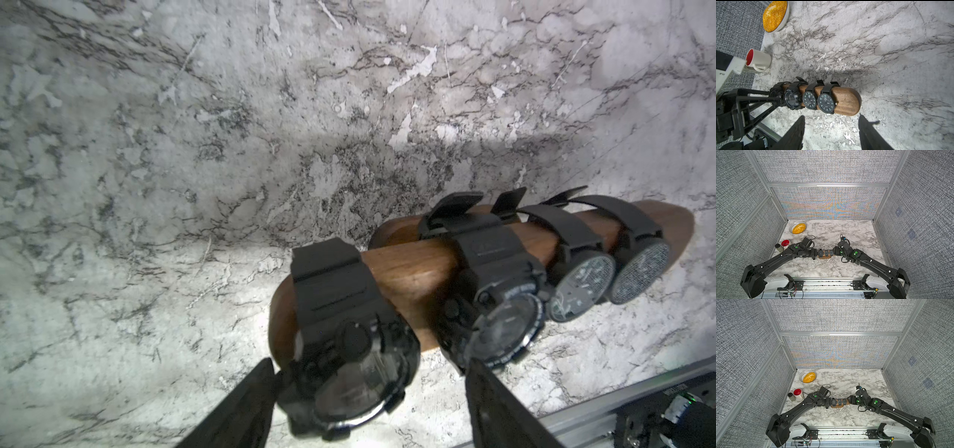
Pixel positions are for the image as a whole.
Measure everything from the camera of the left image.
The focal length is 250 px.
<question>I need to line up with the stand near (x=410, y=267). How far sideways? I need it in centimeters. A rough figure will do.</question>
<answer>right 2 centimeters</answer>
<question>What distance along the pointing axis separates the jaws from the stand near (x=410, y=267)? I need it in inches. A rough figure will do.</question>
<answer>1 inch</answer>
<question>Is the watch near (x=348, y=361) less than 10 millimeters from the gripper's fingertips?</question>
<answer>no</answer>
